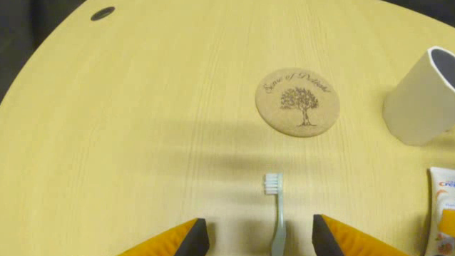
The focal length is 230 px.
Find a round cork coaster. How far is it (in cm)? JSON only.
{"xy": [297, 98], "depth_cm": 21.5}
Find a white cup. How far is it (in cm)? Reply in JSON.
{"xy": [436, 96], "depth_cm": 14.5}
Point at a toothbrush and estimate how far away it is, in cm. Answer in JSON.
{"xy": [274, 178], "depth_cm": 17.9}
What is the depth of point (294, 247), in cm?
15.5
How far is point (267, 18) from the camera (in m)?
0.279
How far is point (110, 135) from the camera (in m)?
0.181
